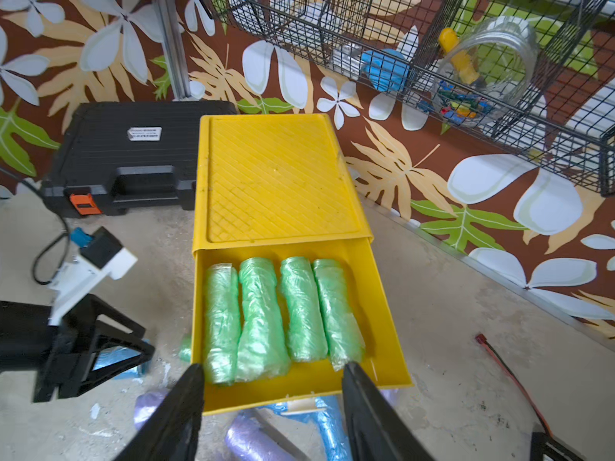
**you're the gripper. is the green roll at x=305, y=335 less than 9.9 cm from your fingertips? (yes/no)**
No.

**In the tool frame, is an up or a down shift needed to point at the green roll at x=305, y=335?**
Down.

